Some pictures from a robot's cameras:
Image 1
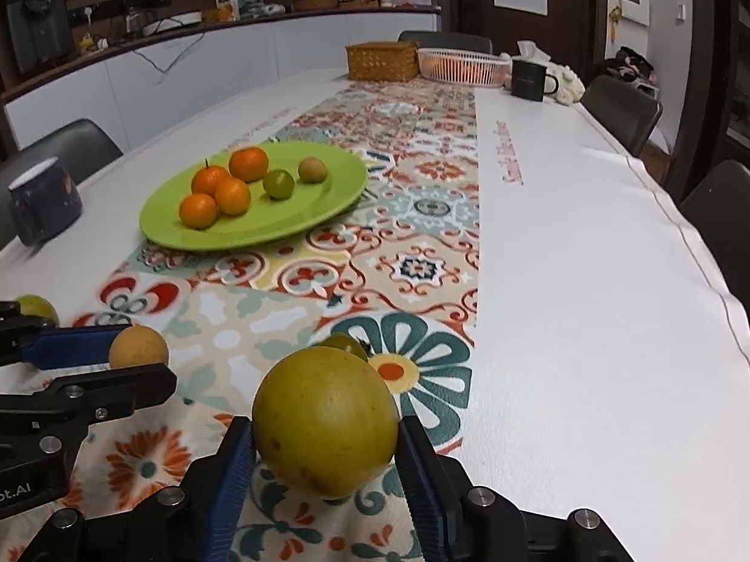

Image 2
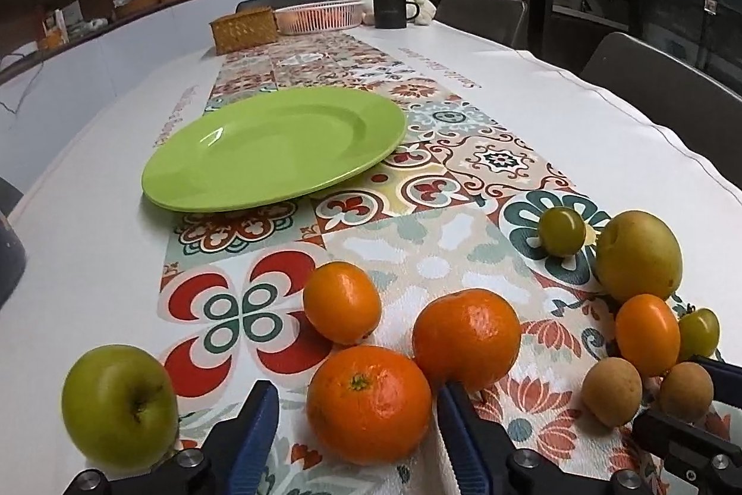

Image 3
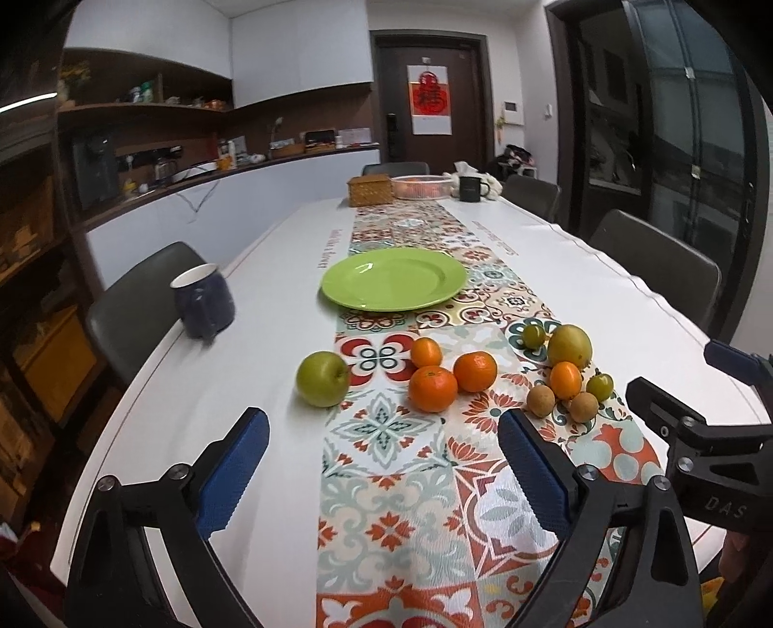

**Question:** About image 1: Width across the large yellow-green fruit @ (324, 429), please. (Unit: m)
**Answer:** about 0.044 m

